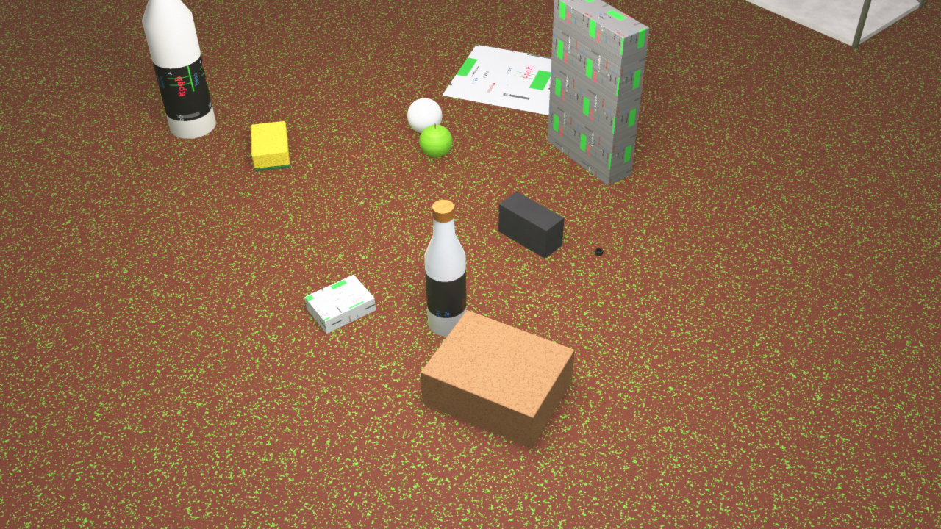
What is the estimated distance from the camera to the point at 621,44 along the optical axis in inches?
62.45

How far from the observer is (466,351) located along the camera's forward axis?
1393 millimetres

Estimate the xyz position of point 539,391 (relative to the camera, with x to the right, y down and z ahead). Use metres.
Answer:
(0.093, 0.172, 1.339)

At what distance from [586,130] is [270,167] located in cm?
58.1

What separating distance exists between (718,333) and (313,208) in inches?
28.49

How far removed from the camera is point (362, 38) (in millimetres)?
2171

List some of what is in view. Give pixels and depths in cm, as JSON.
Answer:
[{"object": "box", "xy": [498, 378], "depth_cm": 135.7}]

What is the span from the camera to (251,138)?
6.012ft

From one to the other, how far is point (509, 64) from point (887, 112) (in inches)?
29.97

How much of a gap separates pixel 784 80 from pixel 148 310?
1324 millimetres

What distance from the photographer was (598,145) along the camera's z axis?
1749 mm

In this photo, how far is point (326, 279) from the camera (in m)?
1.605

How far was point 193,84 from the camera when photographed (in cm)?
183.1

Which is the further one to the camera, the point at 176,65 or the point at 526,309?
the point at 176,65

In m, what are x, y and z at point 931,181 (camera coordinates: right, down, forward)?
(0.828, -0.150, 1.778)

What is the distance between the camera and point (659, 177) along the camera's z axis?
5.887ft

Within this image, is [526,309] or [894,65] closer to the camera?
[526,309]
